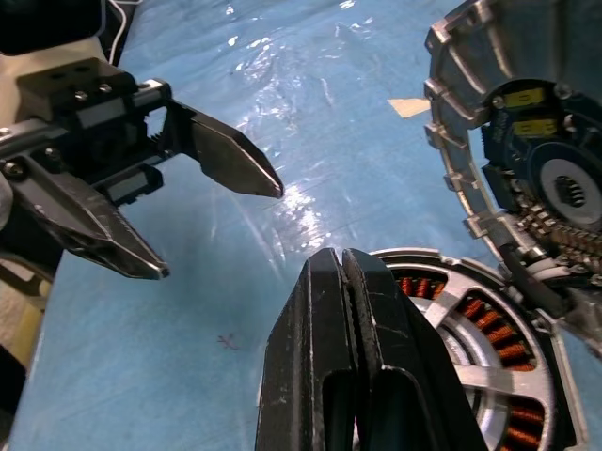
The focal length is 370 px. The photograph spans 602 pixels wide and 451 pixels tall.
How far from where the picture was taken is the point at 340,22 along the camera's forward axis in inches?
14.87

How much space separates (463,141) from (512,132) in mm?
15

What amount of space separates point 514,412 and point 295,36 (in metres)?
0.390

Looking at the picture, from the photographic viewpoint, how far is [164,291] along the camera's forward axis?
8.53 inches

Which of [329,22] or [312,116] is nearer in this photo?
[312,116]

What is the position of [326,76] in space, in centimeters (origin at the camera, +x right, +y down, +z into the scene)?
(2.6, -12.8, 31.2)

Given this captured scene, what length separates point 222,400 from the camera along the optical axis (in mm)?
164

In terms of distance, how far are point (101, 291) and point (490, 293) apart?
22.1 cm

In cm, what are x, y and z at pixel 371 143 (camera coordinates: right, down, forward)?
(4.8, -5.4, 23.8)

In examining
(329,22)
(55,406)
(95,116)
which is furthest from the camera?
(329,22)

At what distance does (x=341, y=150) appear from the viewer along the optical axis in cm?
24.3

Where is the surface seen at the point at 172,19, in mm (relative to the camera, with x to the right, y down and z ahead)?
(-205, -346, 608)

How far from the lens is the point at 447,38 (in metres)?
0.086

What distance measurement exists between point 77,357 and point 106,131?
132 millimetres

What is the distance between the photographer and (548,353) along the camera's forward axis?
11.2 cm

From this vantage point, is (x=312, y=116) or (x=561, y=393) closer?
(x=561, y=393)

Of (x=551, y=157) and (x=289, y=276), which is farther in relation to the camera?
(x=289, y=276)

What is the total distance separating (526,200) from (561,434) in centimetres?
6.6

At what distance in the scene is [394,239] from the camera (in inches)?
7.34

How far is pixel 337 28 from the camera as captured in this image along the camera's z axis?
370 mm

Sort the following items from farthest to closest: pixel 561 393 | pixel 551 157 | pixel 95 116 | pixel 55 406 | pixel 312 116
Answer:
pixel 312 116 → pixel 55 406 → pixel 95 116 → pixel 561 393 → pixel 551 157

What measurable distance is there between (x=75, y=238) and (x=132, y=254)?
0.024 meters

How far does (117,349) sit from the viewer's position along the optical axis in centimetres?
20.1
